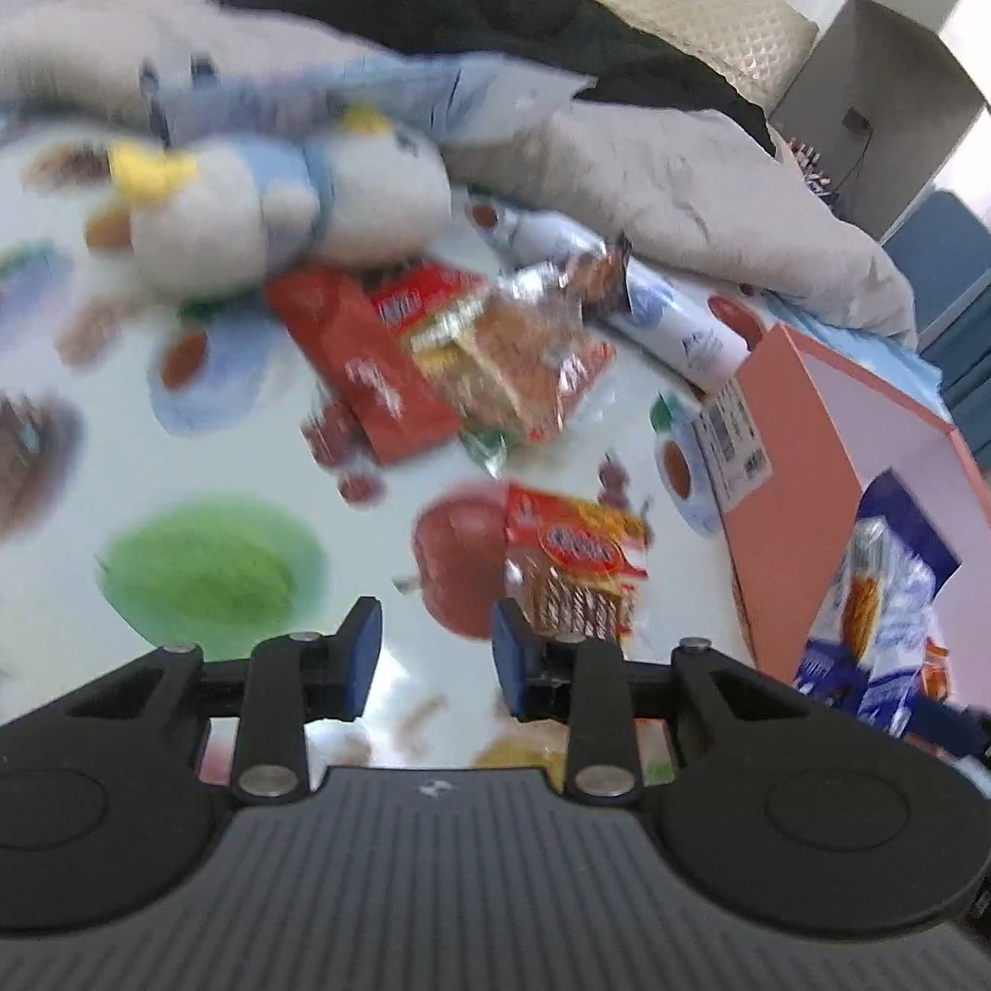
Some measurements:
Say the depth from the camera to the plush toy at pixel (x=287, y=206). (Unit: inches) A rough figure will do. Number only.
11
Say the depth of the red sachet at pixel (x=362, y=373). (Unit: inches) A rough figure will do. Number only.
13
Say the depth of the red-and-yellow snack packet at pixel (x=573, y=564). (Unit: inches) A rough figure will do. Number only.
12
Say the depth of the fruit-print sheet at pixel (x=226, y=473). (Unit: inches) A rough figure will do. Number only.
11
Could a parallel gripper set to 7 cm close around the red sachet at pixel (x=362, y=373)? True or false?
True.
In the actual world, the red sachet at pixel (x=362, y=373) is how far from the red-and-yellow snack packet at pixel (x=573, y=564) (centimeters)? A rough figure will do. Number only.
16
